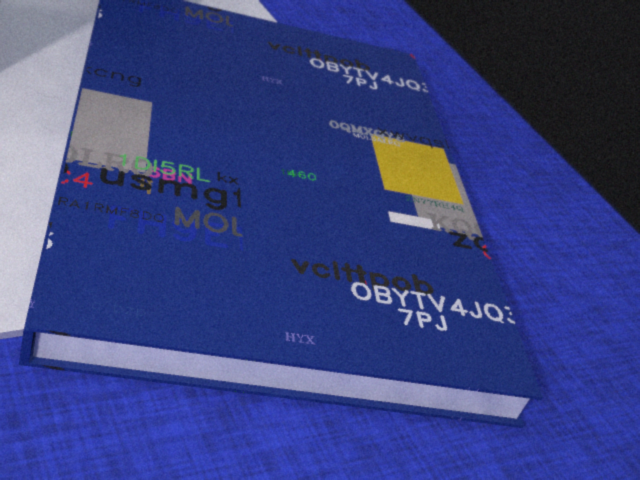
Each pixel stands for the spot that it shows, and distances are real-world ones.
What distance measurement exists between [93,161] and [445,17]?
88.84 inches

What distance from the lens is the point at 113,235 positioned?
0.212 m

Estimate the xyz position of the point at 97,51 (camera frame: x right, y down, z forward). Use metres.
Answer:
(-0.069, -0.059, 0.276)

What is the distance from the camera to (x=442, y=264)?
0.242 m

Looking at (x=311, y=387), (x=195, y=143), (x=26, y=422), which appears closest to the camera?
(x=26, y=422)

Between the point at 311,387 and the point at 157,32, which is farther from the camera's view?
the point at 157,32

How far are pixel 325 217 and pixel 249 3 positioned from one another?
0.514 ft

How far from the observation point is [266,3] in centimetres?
37.7

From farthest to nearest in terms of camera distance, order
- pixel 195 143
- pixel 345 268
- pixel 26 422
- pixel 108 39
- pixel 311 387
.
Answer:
pixel 108 39
pixel 195 143
pixel 345 268
pixel 311 387
pixel 26 422

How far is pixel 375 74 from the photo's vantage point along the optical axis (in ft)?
1.057

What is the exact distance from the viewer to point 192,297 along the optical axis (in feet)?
0.666

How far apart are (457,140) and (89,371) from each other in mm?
184

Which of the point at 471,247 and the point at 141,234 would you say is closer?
the point at 141,234

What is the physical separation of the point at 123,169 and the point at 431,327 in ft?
0.295

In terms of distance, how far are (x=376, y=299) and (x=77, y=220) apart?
7.5 centimetres

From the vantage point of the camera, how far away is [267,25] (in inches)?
12.89

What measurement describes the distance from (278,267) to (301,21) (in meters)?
0.182

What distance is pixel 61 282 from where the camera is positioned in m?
0.194

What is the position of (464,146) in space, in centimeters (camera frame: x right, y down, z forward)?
(5.4, -3.5, 32.9)

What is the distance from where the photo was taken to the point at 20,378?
18.8cm

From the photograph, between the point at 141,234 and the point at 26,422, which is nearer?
the point at 26,422

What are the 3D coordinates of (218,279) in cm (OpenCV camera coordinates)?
(-2.4, 0.9, 21.0)

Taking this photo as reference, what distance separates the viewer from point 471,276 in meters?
0.242
